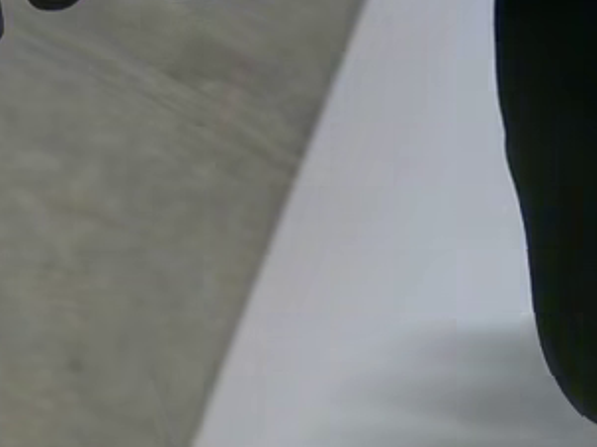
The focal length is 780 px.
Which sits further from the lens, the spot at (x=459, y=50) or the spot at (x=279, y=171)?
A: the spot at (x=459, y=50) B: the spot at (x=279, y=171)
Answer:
B
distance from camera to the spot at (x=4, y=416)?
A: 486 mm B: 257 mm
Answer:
A
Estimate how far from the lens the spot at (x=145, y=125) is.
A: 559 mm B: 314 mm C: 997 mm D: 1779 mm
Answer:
A
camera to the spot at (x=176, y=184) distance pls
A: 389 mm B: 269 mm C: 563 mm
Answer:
C
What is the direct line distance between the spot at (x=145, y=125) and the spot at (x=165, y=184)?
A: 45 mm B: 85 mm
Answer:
A
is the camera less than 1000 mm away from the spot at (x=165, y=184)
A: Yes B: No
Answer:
A
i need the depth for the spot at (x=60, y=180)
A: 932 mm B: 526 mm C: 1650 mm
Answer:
B
